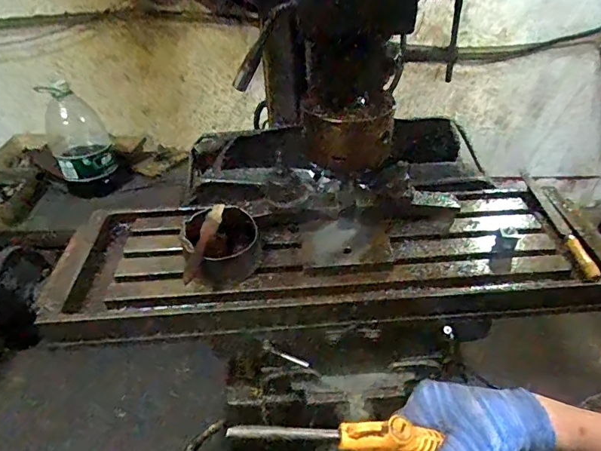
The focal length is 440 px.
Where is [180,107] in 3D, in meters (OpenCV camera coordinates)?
(-0.476, -0.472, 1.820)

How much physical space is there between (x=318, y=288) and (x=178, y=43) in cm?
135.4

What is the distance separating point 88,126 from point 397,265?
1289 millimetres

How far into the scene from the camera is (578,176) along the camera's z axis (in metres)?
2.050

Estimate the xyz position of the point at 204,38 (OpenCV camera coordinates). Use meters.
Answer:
(-0.337, -0.664, 1.611)

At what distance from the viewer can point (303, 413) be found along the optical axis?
27.35 inches

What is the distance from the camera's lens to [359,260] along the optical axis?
24.47 inches

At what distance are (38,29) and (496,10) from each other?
1.572 meters

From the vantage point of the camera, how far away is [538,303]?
61.1cm

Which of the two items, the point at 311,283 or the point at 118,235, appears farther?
the point at 118,235

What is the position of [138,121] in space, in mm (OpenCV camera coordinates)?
(-651, -422, 1850)

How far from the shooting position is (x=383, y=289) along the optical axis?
0.607 m

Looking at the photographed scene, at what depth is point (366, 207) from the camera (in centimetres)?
68.3

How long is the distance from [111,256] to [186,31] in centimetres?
116.6

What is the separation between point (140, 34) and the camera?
1626mm

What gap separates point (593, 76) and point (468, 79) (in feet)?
1.458

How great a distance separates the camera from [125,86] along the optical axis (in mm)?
1756

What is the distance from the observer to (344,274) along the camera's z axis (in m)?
0.616

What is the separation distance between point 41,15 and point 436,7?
1571mm

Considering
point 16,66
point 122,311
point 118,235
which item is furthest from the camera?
point 16,66

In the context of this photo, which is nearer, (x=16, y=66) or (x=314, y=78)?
(x=314, y=78)

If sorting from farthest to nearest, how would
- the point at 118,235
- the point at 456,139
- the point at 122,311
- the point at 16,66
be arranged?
the point at 16,66 > the point at 456,139 > the point at 118,235 > the point at 122,311

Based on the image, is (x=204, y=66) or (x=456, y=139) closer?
(x=456, y=139)
